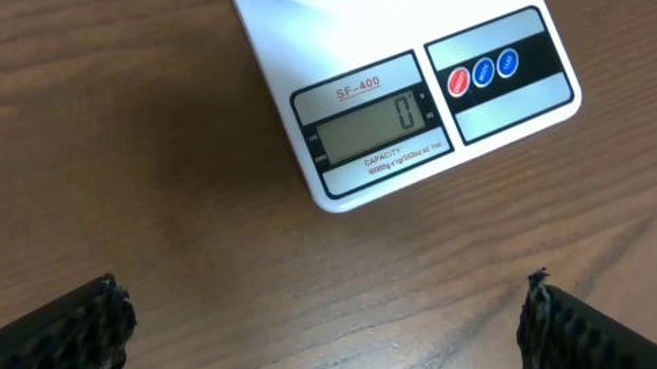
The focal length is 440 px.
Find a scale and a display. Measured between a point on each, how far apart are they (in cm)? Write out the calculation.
Scale: pixel (421, 73), depth ≈ 22.1 cm
Display: pixel (387, 120), depth ≈ 21.7 cm
Gap in the image plane ≈ 2.9 cm
Depth gap = 22.1 - 21.7 = 0.4 cm
Straight-line distance = √(gap in the image plane² + depth gap²) = √(2.9² + 0.4²) = 2.9 cm
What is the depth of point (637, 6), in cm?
26.0
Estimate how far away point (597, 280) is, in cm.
22.5
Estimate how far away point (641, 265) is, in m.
0.228
